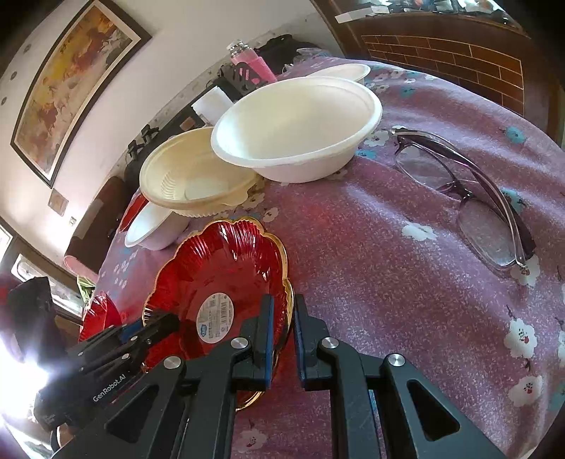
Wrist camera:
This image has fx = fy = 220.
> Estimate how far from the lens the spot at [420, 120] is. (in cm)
~15.9 centimeters
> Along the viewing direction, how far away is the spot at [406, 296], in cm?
~9.9 centimeters
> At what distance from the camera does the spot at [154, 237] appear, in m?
~0.242 meters
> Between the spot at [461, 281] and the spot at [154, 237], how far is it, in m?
~0.300 meters
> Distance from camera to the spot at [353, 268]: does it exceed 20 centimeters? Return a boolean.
False
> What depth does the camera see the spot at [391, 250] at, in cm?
~11.5 centimeters
